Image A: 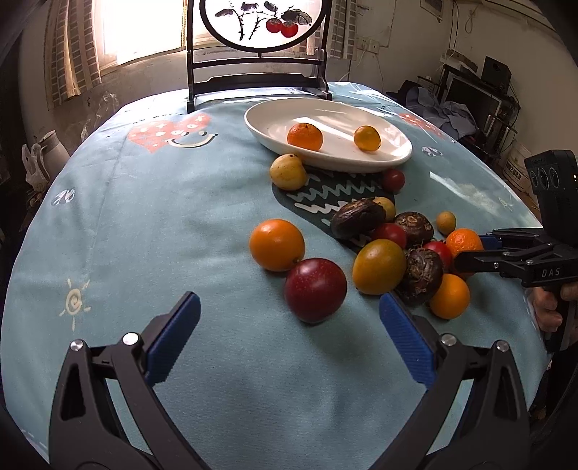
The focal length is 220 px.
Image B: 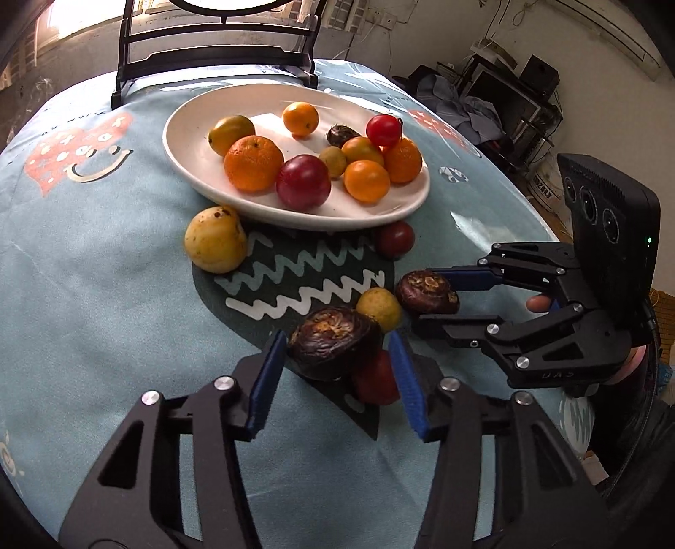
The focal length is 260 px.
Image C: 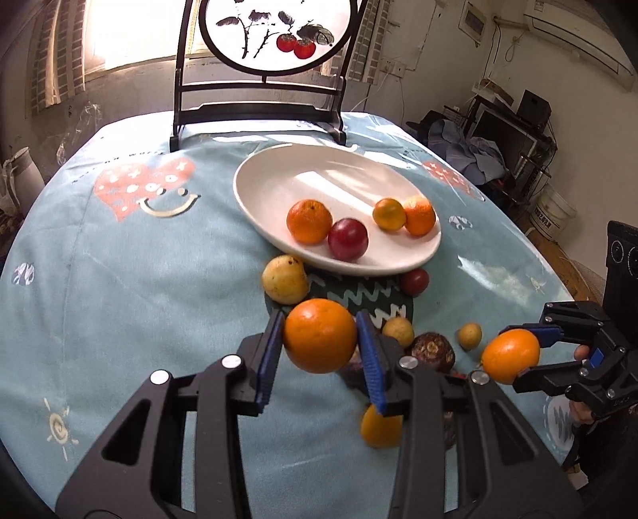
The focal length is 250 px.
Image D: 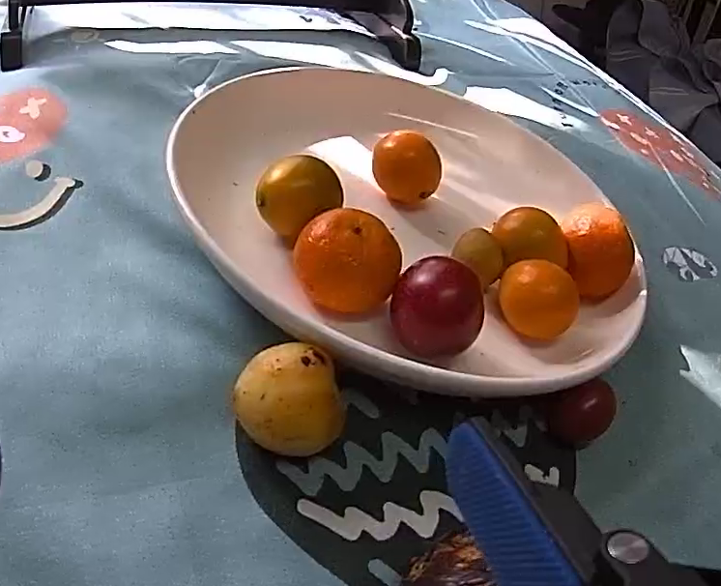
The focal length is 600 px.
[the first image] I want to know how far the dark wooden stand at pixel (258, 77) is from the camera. Approximately 466 millimetres.
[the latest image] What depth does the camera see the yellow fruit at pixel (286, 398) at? I'd say 188 millimetres.
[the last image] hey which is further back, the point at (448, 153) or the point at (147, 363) The point at (448, 153).
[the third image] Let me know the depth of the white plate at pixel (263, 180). About 299 millimetres.
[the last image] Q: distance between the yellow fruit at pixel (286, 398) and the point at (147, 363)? Somewhere around 60 millimetres.
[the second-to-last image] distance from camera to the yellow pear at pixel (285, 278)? Roughly 184 millimetres from the viewpoint.
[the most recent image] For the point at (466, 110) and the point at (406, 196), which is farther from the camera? The point at (466, 110), by depth.
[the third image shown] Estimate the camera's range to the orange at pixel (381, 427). It's 117 millimetres away.
